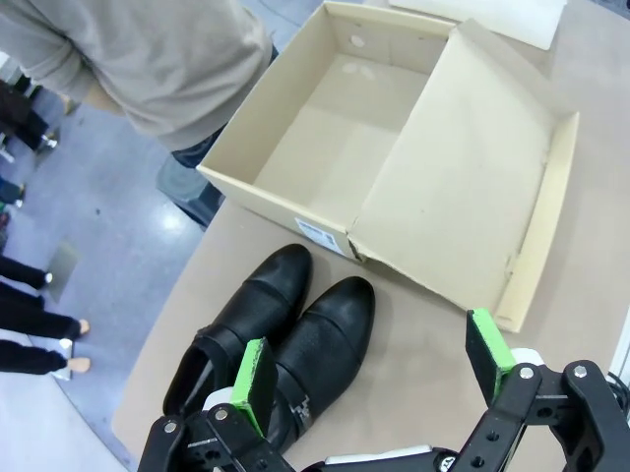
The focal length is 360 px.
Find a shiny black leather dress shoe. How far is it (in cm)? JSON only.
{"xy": [320, 358], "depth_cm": 37.4}
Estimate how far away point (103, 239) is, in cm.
184.5
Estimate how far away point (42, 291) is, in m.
1.907
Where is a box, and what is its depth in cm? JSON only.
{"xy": [451, 172], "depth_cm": 37.6}
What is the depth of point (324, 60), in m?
0.545
